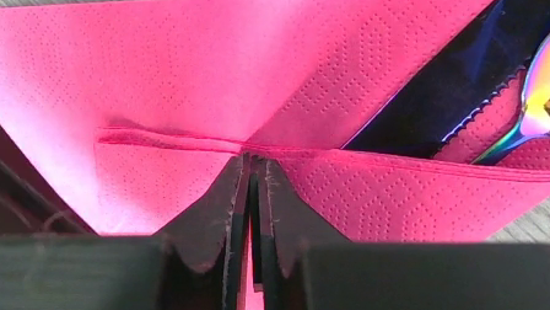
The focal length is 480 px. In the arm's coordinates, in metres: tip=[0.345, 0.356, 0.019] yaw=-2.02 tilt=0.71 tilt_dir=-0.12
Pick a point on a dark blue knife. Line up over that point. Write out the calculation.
Dark blue knife: pixel (496, 46)
Going straight down, the gripper lands at: (254, 170)
Offset right in the image: about 0.065 m
Offset up in the image: about 0.042 m
Image right, in the arm's axes = (cos(yaw), sin(yaw)) = (cos(-2.02), sin(-2.02)) = (-0.434, -0.901)
Image up, in the arm's axes = (-sin(yaw), cos(yaw)) = (0.901, -0.434)
Move = offset right * image right + offset up * image up = 0.065 * (-0.434, -0.901) + 0.042 * (0.901, -0.434) = (0.010, -0.077) m
Goal = tip + move = (0.345, 0.356) + (0.010, -0.077) = (0.355, 0.279) m
Length of the move = sqrt(0.010^2 + (-0.077)^2) = 0.078 m
Lined up before moving (within 0.02 m)? 0.078 >= 0.02, so no
